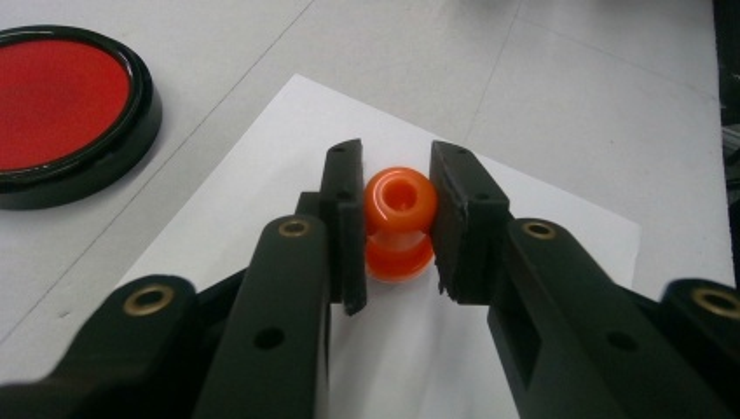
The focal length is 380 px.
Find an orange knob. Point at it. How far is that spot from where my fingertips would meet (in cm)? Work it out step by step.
Where the fingertips would meet: pixel (386, 193), depth ≈ 10.8 cm
Orange knob: pixel (398, 191), depth ≈ 9.7 cm
Forward = object depth - fingertip depth = 9.7 - 10.8 = -1.1 cm
Right of the fingertips ≈ 0.3 cm
Down from the fingertips ≈ 0.0 cm
Straight-line distance = √(forward² + right² + down²) = √((-1.1)² + 0.3² + 0.0²) = 1.1 cm
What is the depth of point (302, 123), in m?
0.14
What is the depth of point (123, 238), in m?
0.12
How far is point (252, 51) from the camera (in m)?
0.16
